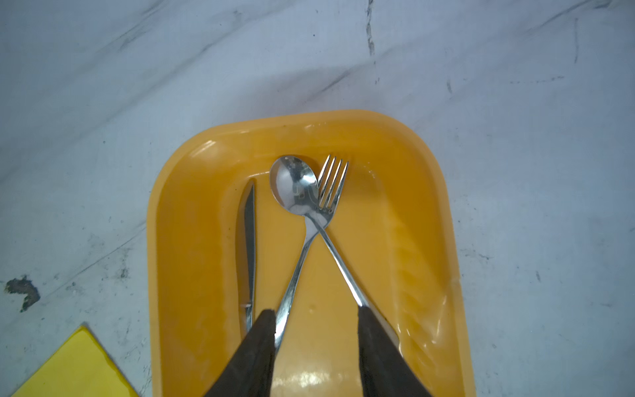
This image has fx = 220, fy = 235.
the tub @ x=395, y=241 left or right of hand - right
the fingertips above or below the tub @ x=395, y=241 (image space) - below
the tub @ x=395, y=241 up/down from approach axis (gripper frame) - down: 25 millimetres
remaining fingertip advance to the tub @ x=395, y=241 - 81 millimetres
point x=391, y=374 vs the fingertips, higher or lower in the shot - lower
